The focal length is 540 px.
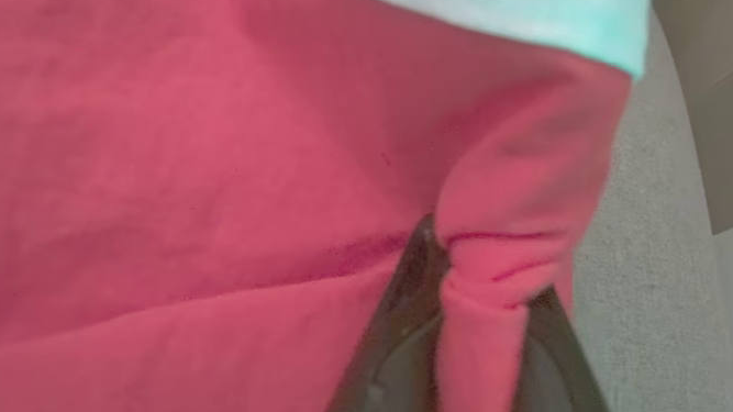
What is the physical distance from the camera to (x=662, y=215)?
242 mm

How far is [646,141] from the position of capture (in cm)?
26.2

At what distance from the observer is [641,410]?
0.19 metres

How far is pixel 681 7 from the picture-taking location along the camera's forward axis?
0.38 meters

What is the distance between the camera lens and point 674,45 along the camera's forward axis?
1.237 feet

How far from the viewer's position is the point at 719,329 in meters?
0.23

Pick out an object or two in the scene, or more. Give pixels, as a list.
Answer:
- garment (88,132)
